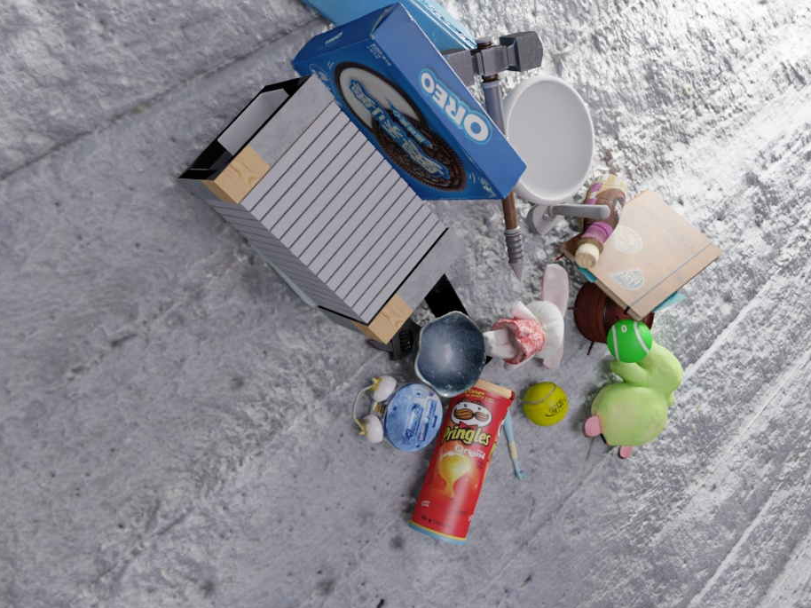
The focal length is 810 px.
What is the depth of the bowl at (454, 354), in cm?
105.7
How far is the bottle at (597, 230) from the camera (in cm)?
120.7
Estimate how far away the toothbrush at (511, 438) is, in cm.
119.4
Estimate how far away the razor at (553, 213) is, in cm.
116.9
